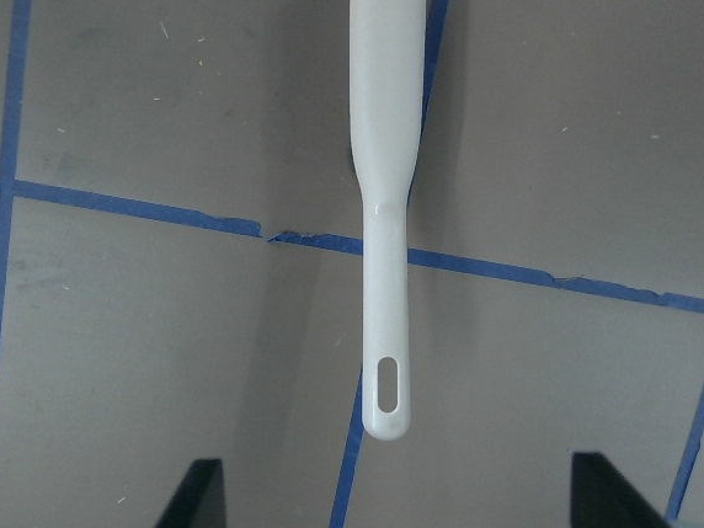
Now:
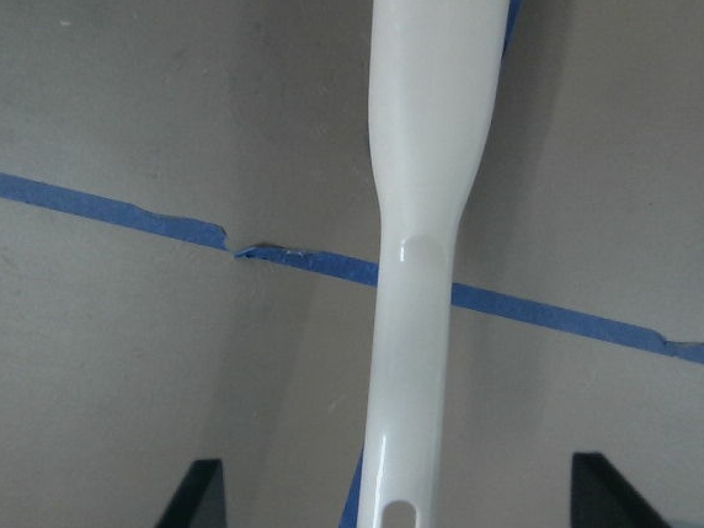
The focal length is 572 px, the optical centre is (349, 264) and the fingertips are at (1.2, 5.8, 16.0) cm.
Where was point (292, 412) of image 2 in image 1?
[310, 349]
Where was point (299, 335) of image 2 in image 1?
[312, 293]
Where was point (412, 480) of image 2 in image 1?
[392, 344]
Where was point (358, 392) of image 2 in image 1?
[354, 330]
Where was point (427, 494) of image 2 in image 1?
[402, 353]
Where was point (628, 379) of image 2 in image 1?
[532, 306]
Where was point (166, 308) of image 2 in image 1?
[222, 281]
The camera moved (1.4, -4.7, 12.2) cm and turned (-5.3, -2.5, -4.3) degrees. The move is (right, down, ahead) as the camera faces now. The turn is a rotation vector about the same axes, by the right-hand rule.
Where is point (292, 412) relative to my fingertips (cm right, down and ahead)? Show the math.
Same point in image 1: (310, 349)
Lens distortion: small
Without the rotation = (310, 349) rotated by (5.3, 2.5, 4.3) degrees = (331, 293)
Parallax in y = 293 - 412 = -119 px
Pixels from centre = 293 - 264 = 29 px
Depth = (focal length × move down - pixels from centre × move ahead) / parallax = (572 × (-4.7) - 29 × 12.2) / (-119) = (-2688.4 - 353.8) / (-119) = -3042.2 / (-119) = 25.6 cm
Right of the camera = (x - centre x) × depth / focal length = (292 - 349) × 25.6 / 572 = -2.6 cm
Down from the camera = (y - centre y) × depth / focal length = (412 - 264) × 25.6 / 572 = 6.6 cm
From the fingertips = (right, down, depth) - fingertips = (-2.6, 6.6, 25.6) - (1.2, 5.8, 16.0) = (-3.8, 0.8, 9.6) cm
Between the fingers? no
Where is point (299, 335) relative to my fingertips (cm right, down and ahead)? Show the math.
Same point in image 1: (312, 293)
Lens distortion: small
Without the rotation = (312, 293) rotated by (5.3, 2.5, 4.3) degrees = (337, 238)
Parallax in y = 238 - 335 = -97 px
Pixels from centre = 238 - 264 = -26 px
Depth = (focal length × move down - pixels from centre × move ahead) / parallax = (572 × (-4.7) - (-26) × 12.2) / (-97) = (-2688.4 - (-317.2)) / (-97) = -2371.2 / (-97) = 24.4 cm
Right of the camera = (x - centre x) × depth / focal length = (299 - 349) × 24.4 / 572 = -2.1 cm
Down from the camera = (y - centre y) × depth / focal length = (335 - 264) × 24.4 / 572 = 3.0 cm
From the fingertips = (right, down, depth) - fingertips = (-2.1, 3.0, 24.4) - (1.2, 5.8, 16.0) = (-3.3, -2.8, 8.4) cm
Between the fingers? no
